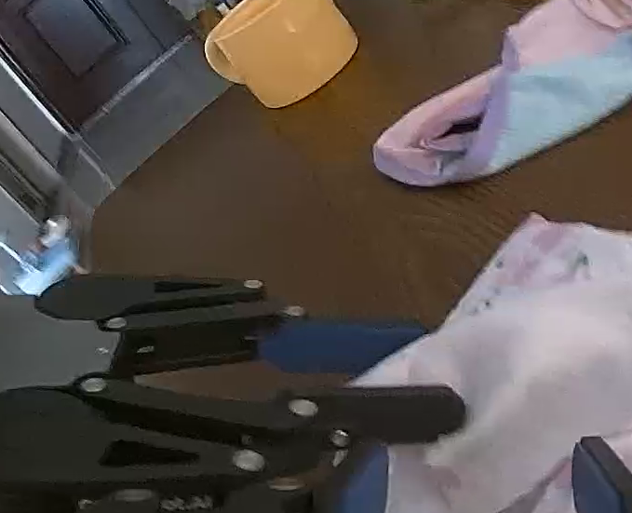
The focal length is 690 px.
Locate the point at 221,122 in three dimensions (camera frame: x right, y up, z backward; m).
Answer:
(-0.090, 0.121, -0.626)

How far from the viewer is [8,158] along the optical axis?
150.52 inches

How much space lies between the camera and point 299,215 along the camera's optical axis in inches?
16.57

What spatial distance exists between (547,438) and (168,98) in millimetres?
3749

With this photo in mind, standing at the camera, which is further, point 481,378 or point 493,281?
point 493,281

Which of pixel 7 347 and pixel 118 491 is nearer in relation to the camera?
pixel 118 491

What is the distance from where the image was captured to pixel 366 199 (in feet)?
1.27

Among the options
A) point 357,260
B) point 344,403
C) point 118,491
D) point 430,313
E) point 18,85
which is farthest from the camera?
point 18,85

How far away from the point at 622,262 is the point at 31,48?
182.52 inches

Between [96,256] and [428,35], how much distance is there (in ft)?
1.13

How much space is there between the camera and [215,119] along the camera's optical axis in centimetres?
64.0

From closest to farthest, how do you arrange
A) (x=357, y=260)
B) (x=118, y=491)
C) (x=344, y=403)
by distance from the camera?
1. (x=118, y=491)
2. (x=344, y=403)
3. (x=357, y=260)

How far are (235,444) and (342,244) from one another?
201 mm

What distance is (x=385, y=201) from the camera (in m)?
0.37

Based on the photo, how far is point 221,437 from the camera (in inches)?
7.21

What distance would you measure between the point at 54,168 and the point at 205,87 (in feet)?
4.18

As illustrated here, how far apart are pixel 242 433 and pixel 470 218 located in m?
0.18

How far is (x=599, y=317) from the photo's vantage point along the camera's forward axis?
185mm

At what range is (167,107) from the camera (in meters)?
3.63

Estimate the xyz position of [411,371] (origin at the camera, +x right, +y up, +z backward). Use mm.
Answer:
(30, -36, -214)

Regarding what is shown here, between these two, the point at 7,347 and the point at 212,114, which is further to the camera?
the point at 212,114

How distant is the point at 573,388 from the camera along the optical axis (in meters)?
0.18

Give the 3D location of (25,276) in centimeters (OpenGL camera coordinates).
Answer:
(-125.1, -7.4, -277.9)
